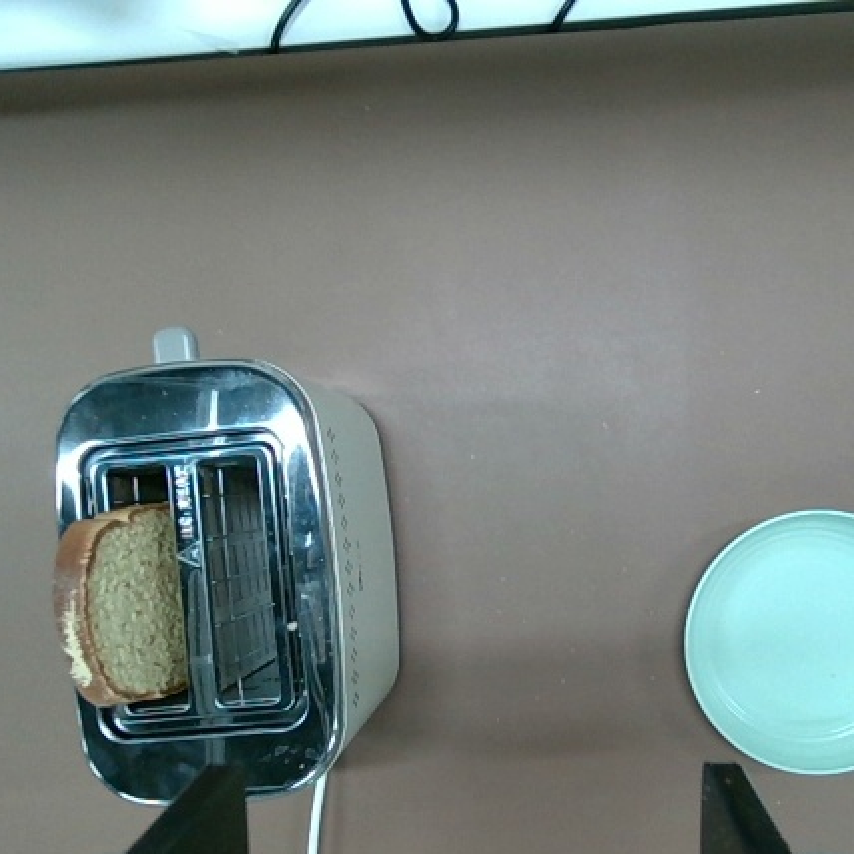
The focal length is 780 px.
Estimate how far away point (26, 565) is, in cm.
61.7
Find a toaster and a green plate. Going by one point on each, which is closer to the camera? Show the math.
Toaster: at (346, 579), depth ≈ 45.0 cm
Green plate: at (821, 639), depth ≈ 59.0 cm
Compare the depths: 45.0 < 59.0
Answer: toaster
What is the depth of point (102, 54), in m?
0.60
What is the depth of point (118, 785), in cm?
43.0
